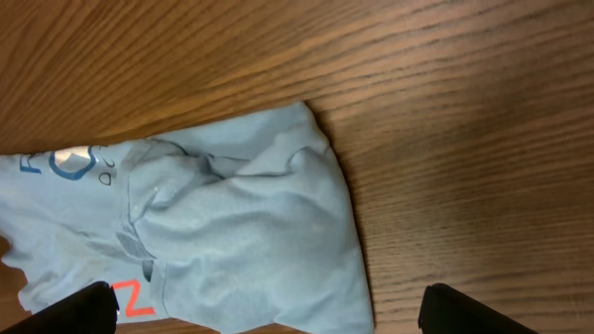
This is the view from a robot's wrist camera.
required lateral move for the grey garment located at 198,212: left
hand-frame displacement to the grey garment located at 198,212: 5.0 cm left, 4.5 cm down, 12.9 cm forward
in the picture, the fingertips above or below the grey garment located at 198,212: below
